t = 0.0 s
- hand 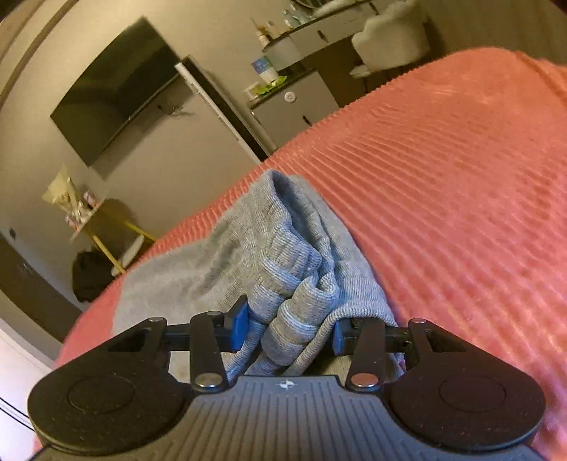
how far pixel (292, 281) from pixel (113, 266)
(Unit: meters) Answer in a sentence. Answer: The vector from pixel (292, 281) to pixel (113, 266) has a length of 2.13 metres.
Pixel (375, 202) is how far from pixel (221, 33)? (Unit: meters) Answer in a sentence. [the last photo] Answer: The direct distance between pixel (221, 33) and pixel (375, 202) works out to 1.69 metres.
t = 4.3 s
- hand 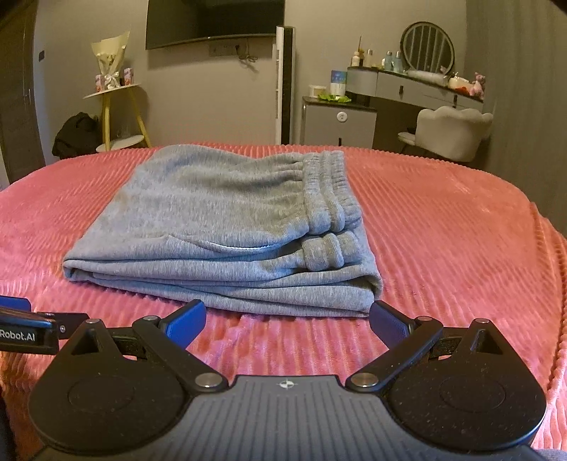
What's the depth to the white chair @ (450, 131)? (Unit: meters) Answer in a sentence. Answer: The camera is separated from the white chair @ (450, 131) by 1.13 metres.
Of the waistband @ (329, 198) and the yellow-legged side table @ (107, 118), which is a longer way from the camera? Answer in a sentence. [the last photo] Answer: Comparing how far the waistband @ (329, 198) and the yellow-legged side table @ (107, 118) are from the camera, the farther is the yellow-legged side table.
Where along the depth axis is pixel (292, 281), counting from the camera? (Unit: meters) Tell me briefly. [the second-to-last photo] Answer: Along the camera's viewing axis, pixel (292, 281) is 0.13 metres out.
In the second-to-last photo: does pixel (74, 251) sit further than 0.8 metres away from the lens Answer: yep
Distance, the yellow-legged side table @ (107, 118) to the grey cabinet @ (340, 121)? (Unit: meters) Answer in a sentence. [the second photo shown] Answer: Measured point to point, the yellow-legged side table @ (107, 118) and the grey cabinet @ (340, 121) are 1.51 metres apart.
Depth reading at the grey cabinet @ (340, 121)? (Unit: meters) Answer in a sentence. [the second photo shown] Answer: The distance from the camera to the grey cabinet @ (340, 121) is 1.35 metres.
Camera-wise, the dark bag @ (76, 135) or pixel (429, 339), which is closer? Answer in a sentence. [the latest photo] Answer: Out of the dark bag @ (76, 135) and pixel (429, 339), closest to the camera is pixel (429, 339).
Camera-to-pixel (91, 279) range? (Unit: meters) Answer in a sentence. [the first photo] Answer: Seen from the camera, pixel (91, 279) lies at a depth of 1.67 metres.
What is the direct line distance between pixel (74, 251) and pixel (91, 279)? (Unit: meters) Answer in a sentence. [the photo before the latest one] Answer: In the real scene, pixel (74, 251) and pixel (91, 279) are separated by 0.57 metres, point to point.
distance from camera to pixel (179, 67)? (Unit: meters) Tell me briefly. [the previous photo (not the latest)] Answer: Looking through the camera, pixel (179, 67) is about 1.18 metres away.
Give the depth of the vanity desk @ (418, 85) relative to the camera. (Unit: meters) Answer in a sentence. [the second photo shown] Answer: The range from the camera to the vanity desk @ (418, 85) is 1.22 metres.
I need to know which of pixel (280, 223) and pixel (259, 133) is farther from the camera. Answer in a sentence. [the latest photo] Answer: Of pixel (280, 223) and pixel (259, 133), the more remote from the camera is pixel (259, 133).
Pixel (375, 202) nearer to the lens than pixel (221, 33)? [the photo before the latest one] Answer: yep
